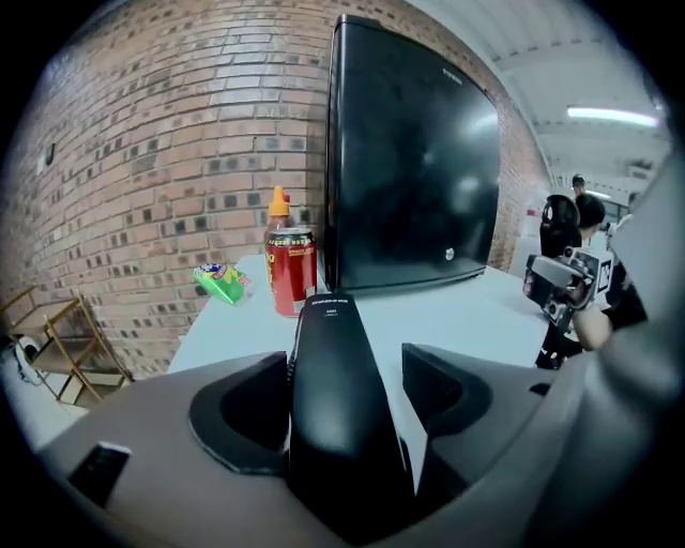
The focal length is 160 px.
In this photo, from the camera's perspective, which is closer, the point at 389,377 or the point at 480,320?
the point at 389,377

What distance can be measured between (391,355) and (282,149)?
613mm

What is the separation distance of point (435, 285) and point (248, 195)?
0.586 m

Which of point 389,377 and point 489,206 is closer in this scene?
point 389,377

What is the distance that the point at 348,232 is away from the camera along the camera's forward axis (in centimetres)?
20.7

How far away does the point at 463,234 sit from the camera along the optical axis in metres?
0.276

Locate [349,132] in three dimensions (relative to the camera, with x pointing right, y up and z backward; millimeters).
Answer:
(6, 168, -160)

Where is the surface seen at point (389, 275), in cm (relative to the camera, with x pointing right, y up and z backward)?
(7.0, -0.7, -25.0)

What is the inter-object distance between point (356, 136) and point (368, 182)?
0.060 meters

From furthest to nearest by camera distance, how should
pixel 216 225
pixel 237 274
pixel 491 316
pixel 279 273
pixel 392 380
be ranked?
pixel 216 225 → pixel 237 274 → pixel 491 316 → pixel 279 273 → pixel 392 380

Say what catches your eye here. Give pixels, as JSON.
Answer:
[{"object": "handset", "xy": [333, 392]}]

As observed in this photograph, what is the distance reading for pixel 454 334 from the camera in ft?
0.613

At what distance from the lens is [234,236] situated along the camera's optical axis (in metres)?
0.474

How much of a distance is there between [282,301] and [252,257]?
37.0cm

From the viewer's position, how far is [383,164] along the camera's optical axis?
0.607 ft

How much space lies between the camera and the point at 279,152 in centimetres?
43.3

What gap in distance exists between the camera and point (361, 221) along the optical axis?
0.205m

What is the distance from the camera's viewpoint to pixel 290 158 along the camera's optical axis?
0.454m
